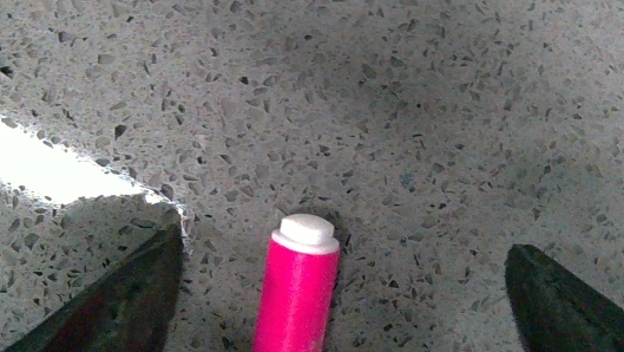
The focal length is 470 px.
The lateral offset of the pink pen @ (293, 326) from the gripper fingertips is 0.4in left.
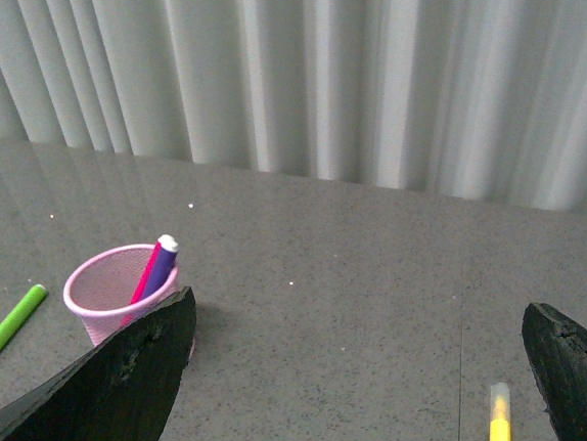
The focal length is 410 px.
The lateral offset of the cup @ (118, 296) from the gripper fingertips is 8.0in left.
